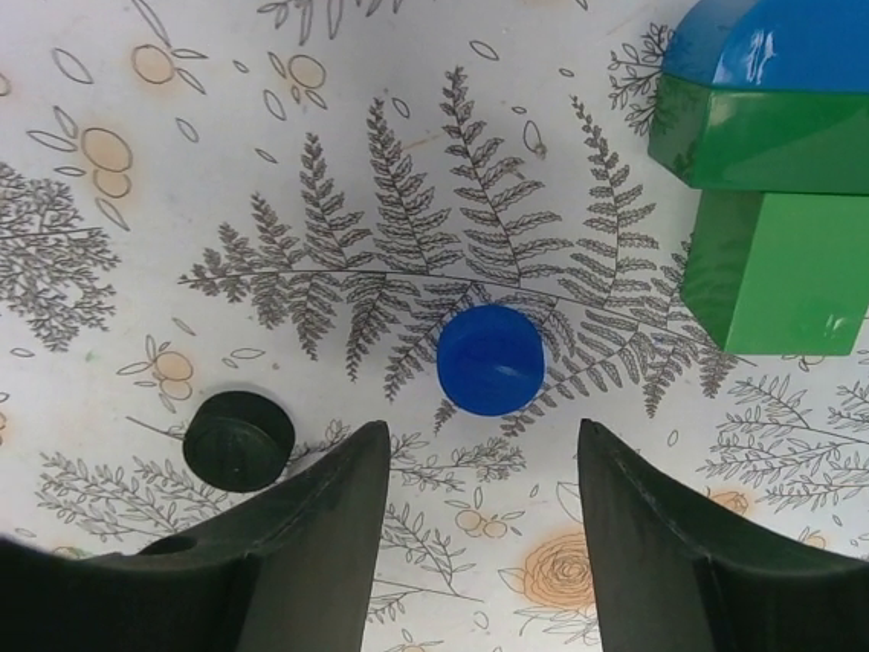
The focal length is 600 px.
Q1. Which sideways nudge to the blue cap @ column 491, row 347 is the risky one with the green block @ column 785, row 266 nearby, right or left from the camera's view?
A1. right

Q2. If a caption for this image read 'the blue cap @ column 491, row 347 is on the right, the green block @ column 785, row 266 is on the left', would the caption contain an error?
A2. yes

